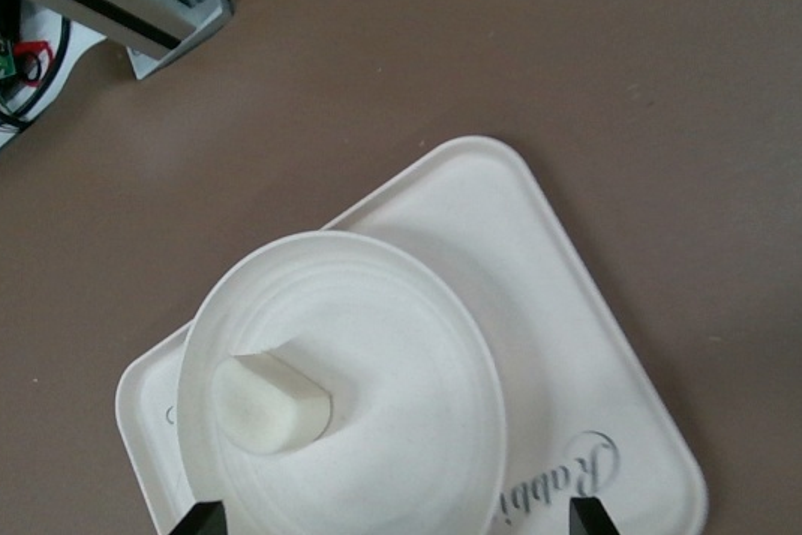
How much does the wrist need to advance for the fingertips to be even with the tray @ (591, 430) (cm)?
=> Roughly 10.7cm.
L/R offset to the tray @ (591, 430) from the tips (cm)?
=> Approximately 8.4cm to the right.
aligned with the plate @ (351, 523) within 4.3cm?
=> no
How far is the plate @ (351, 523) in front of your fingers, counting only the gripper's forward direction (cm)?
=> That'd be 15.1cm.
